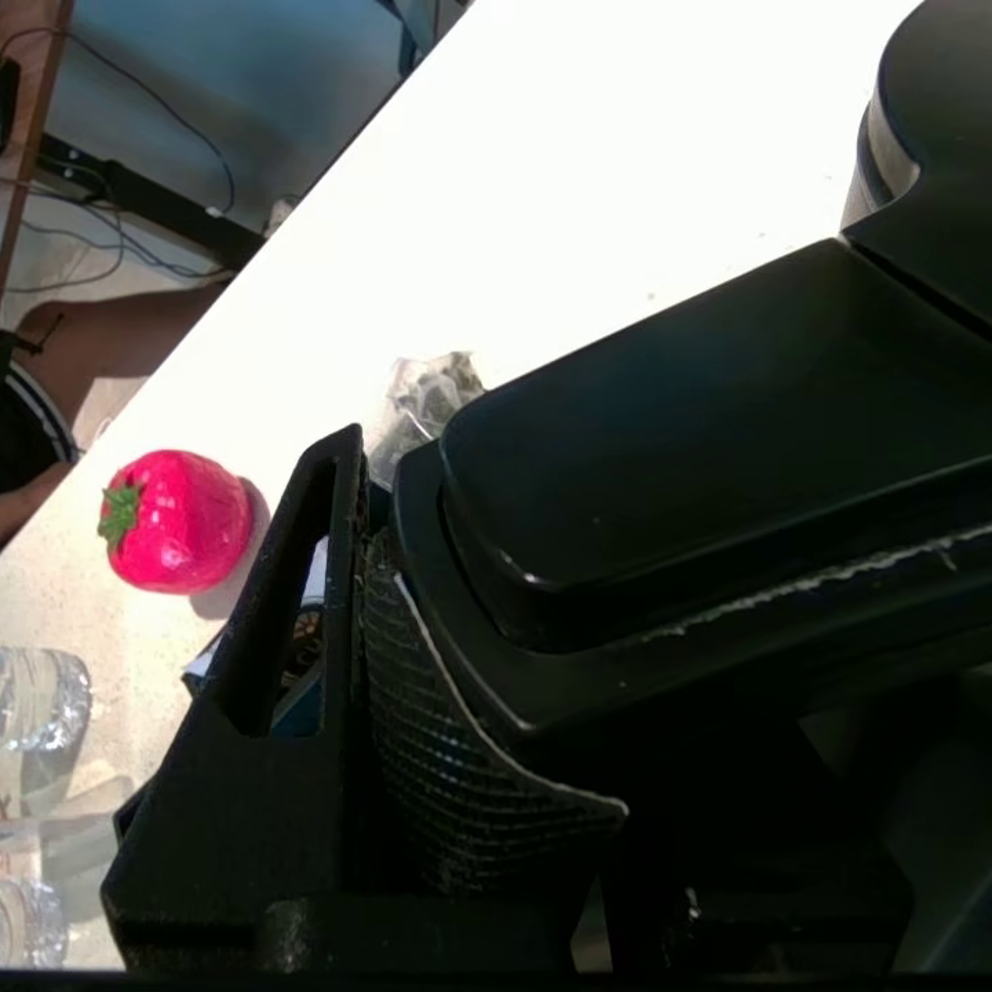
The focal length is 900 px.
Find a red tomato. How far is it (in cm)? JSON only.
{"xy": [177, 511], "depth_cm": 44.5}
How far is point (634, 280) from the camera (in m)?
0.35
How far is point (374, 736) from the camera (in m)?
0.09
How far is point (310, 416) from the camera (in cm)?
47.0
